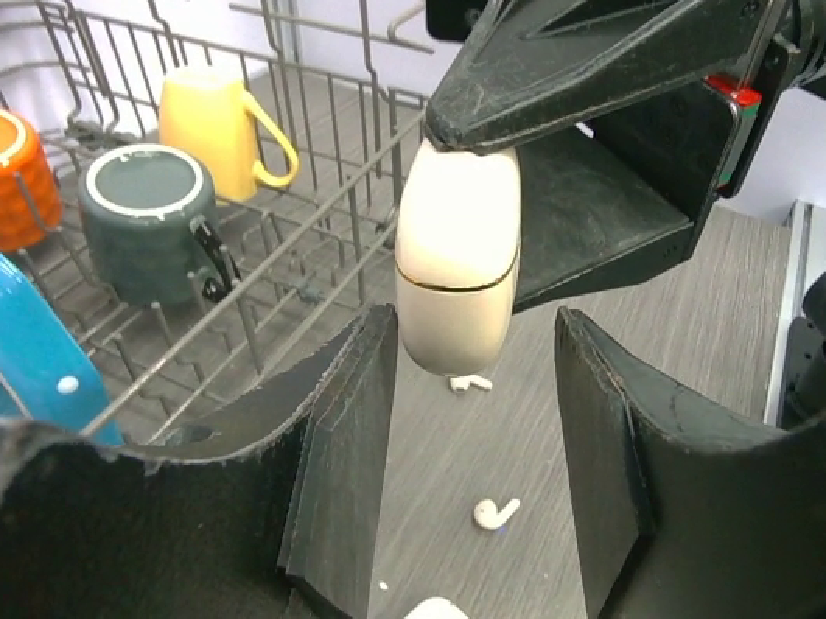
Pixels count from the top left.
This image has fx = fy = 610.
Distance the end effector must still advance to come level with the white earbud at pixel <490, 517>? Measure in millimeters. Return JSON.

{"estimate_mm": 33}

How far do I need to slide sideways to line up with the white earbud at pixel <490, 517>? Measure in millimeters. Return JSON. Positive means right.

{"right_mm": 4}

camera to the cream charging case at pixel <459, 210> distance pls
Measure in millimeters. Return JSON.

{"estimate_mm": 108}

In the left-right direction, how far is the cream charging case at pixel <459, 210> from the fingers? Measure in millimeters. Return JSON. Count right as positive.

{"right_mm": -2}

